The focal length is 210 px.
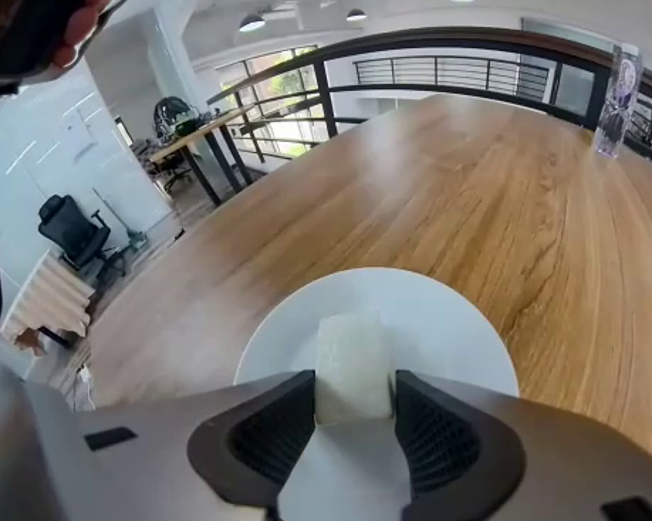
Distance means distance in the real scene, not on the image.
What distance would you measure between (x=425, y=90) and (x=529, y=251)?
91.5 cm

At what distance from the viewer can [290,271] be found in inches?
6.86

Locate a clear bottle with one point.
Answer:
[617,100]

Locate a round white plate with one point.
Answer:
(459, 327)

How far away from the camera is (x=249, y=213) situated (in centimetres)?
25.5

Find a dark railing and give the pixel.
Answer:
(466, 47)

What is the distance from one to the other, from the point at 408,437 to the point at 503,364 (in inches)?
2.36

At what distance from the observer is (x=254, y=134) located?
2.09 meters

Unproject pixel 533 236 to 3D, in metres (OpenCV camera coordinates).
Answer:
(0.171, -0.022, 0.130)

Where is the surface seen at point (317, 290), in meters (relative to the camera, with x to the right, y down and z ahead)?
(-0.006, 0.020, 0.140)

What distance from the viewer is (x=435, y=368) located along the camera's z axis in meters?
0.09

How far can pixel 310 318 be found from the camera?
131 mm

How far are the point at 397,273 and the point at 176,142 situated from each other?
1876mm

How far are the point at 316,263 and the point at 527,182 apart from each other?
0.25 meters

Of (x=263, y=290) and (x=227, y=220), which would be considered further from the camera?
(x=227, y=220)

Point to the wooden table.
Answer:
[566,269]

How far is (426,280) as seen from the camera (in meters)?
0.12

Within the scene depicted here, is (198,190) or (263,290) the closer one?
(263,290)

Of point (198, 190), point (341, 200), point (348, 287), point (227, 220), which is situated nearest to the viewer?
point (348, 287)

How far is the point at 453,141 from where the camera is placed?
0.27m

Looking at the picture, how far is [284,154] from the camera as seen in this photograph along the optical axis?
1890 mm
